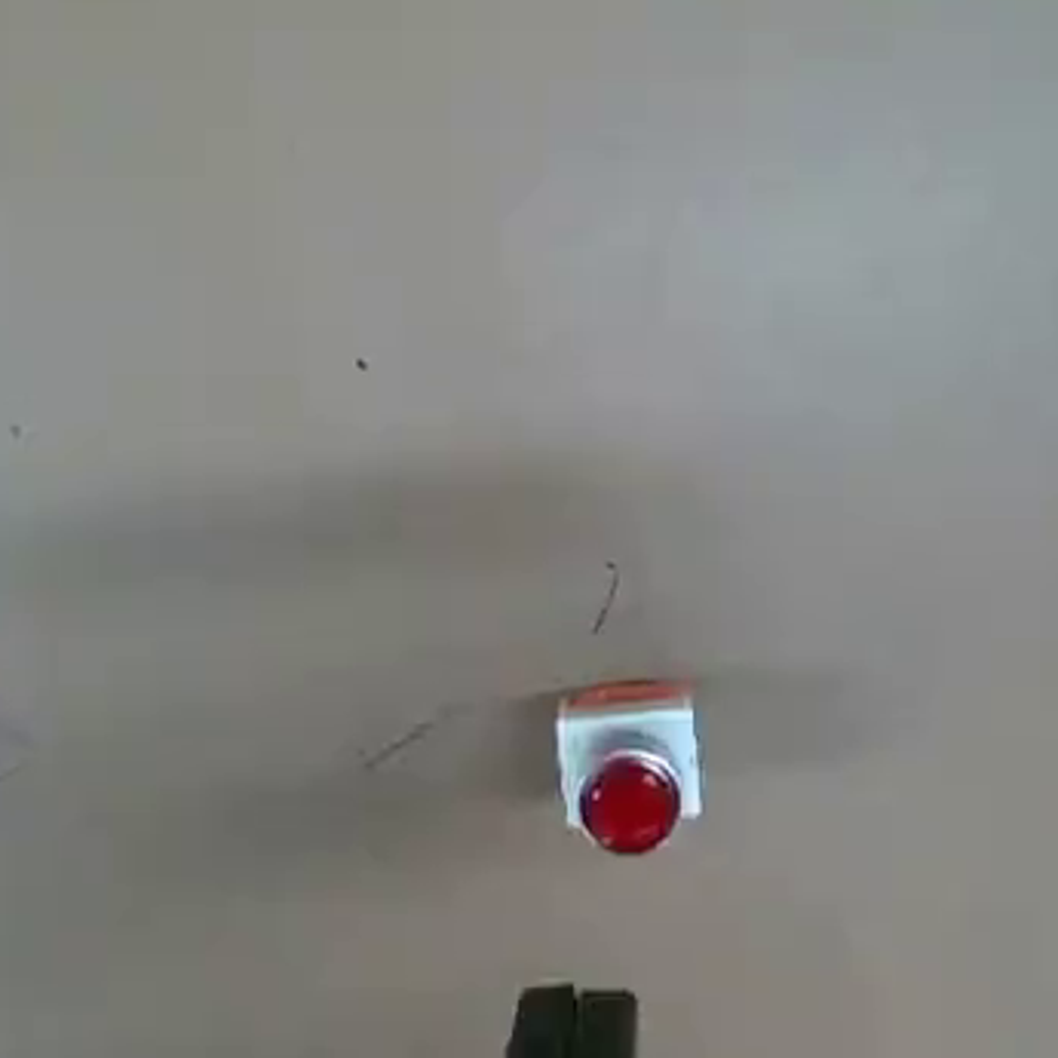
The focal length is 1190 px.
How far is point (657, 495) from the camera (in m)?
0.35
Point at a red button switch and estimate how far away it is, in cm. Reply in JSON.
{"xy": [627, 801], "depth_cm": 28.7}
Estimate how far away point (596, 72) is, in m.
0.33
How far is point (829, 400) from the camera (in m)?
0.34
